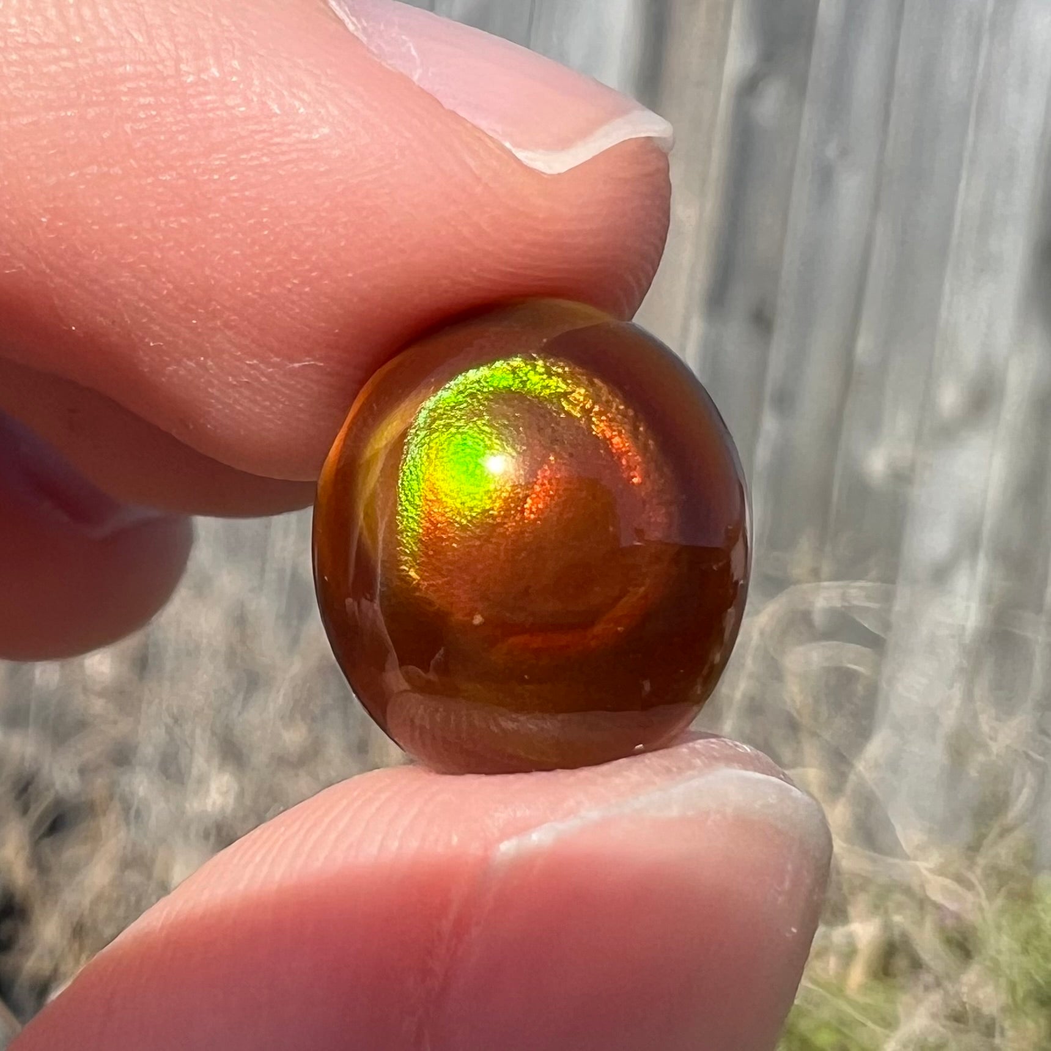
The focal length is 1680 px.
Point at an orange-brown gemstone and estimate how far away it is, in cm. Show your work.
Position in the image: (532, 543)
Opposite edges: (507, 770), (560, 304)
Apparent size = √((560 − 507)² + (770 − 304)²) = 469 px
Real size ≈ 1.6 cm
Depth = focal length × real size / apparent size = 1680 × 1.6 / 469 = 5.7 cm
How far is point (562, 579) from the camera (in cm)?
5.6
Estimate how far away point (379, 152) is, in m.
0.065
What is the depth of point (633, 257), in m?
0.068
